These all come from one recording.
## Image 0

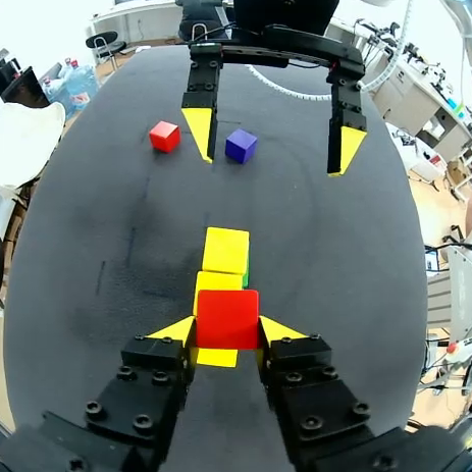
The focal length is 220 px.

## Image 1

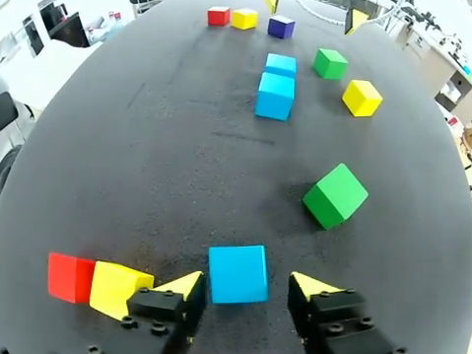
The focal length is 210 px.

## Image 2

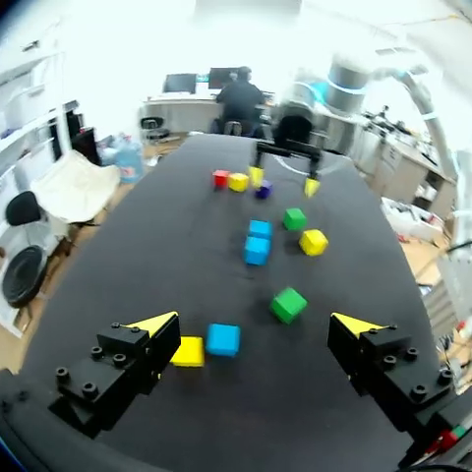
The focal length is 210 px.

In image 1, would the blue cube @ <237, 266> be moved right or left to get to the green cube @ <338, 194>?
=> Right
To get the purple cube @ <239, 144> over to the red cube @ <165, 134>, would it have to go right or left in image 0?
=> Left
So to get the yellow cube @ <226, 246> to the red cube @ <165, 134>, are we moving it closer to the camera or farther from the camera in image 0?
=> Farther
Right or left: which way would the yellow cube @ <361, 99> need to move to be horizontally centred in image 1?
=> Left
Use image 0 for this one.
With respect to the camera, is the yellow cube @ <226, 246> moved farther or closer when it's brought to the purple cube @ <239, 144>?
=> Farther
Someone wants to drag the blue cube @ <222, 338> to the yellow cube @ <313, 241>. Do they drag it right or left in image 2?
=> Right
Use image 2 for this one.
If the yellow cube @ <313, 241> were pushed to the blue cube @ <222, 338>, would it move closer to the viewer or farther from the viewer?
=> Closer
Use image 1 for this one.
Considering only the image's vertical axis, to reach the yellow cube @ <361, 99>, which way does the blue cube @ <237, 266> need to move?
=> Up
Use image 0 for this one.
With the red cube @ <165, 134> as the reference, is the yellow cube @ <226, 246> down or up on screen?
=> Down
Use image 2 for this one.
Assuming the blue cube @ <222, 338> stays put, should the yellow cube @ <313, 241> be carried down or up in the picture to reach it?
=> Down
